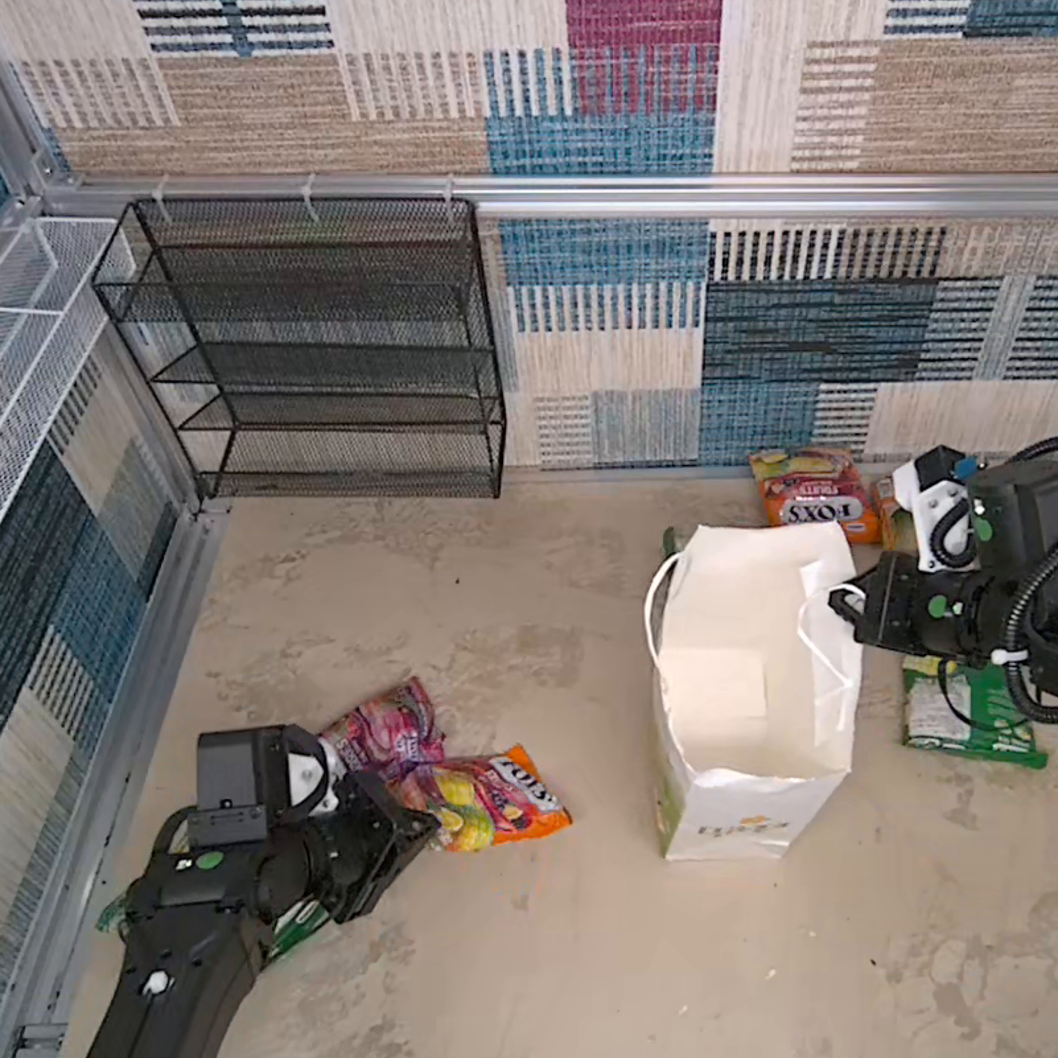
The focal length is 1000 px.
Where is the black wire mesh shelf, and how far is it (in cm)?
(303, 352), 113.5 cm
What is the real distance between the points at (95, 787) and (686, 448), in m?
0.759
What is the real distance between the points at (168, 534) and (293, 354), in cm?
29.2
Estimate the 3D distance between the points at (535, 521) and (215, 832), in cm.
62.4
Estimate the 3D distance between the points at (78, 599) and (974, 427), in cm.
104.3
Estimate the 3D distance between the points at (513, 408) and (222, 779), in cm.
64.5
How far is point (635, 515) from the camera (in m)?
1.211
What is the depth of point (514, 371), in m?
1.163
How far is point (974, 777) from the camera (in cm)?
97.5
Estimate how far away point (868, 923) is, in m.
0.884
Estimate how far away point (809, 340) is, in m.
1.147
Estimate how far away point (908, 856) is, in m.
0.936
